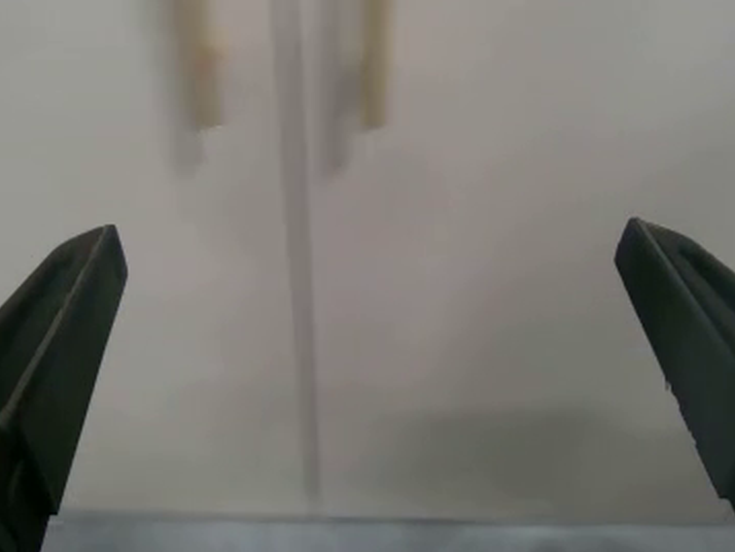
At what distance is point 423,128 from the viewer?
0.32m

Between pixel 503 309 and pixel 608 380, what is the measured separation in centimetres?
11.2

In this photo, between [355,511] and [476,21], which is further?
[355,511]

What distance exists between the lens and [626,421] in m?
0.51

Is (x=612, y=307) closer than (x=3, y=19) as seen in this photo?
No

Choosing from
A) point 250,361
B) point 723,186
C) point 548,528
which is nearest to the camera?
point 723,186

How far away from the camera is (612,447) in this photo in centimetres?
53.6

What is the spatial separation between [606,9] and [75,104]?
0.786 feet

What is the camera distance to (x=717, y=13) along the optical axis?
0.29 m

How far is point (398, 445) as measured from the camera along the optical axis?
0.53m

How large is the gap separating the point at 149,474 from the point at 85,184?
31.0 cm

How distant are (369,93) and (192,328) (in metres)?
0.20

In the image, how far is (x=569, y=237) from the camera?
1.233 feet

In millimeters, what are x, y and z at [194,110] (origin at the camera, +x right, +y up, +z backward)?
(-82, 78, -310)

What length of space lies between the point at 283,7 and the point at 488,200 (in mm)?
145

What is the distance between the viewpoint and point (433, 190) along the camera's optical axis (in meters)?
0.35

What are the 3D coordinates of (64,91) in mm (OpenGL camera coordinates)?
(-140, 85, -300)

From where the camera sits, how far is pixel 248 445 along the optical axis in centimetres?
52.4

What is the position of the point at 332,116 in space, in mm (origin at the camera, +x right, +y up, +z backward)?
(-17, 75, -315)

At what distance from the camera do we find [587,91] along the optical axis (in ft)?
1.02

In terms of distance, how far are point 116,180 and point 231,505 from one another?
367 mm

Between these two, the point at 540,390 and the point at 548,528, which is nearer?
the point at 540,390

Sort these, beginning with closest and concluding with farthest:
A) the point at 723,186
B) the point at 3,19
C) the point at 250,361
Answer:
the point at 3,19, the point at 723,186, the point at 250,361
